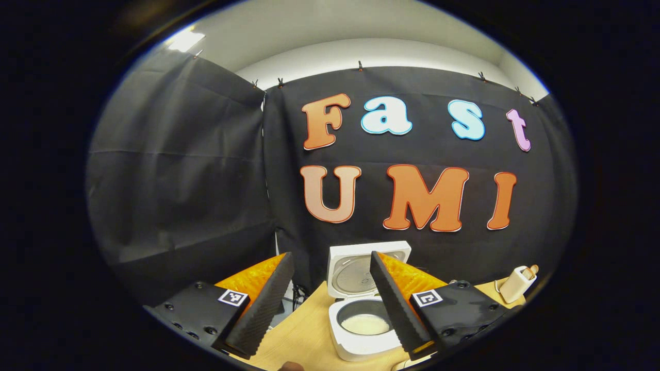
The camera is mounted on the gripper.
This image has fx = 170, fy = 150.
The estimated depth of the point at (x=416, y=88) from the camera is 56 centimeters.
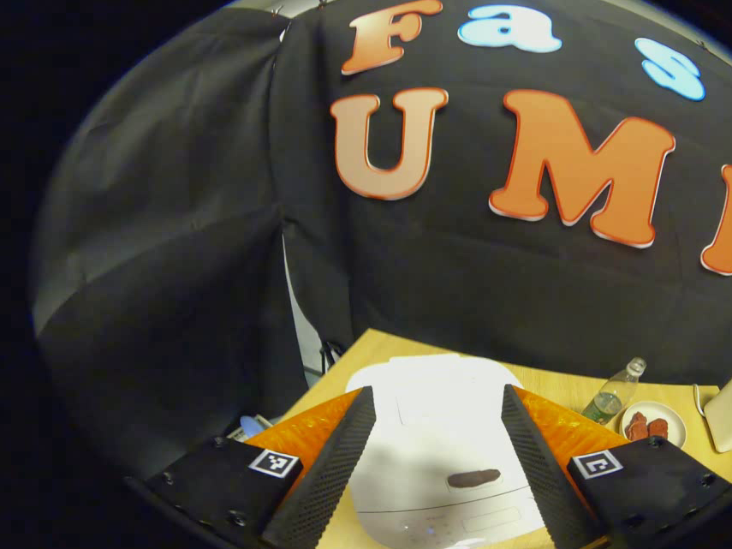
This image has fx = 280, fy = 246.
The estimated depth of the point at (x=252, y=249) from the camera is 75 centimeters.
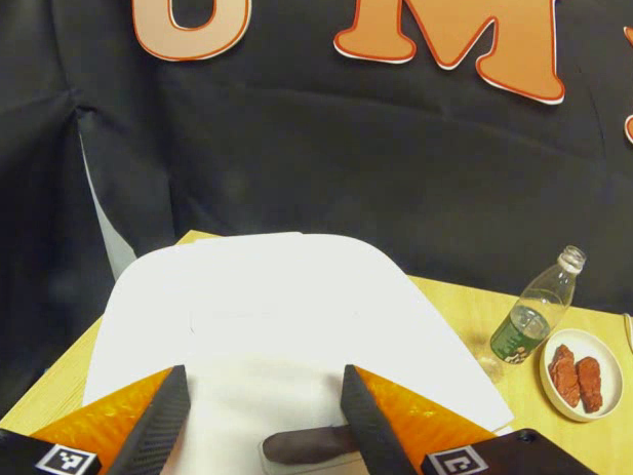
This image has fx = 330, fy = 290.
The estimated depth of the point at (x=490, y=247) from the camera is 53 centimeters.
